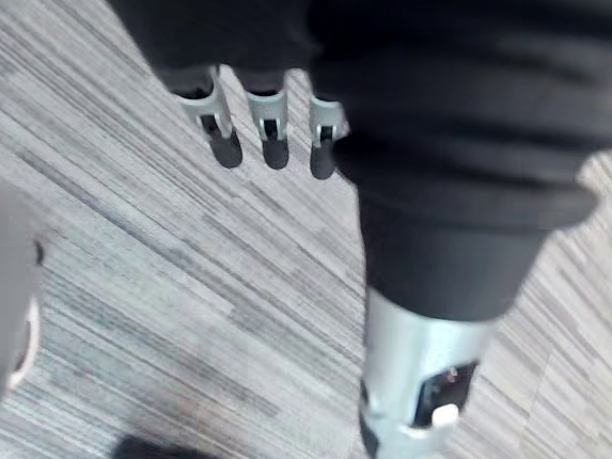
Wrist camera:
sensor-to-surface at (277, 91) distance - 12.6 centimetres
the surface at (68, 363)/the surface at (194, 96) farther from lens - The surface at (68, 363)
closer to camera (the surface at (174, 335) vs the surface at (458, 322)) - The surface at (458, 322)
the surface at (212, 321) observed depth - 53.8 centimetres
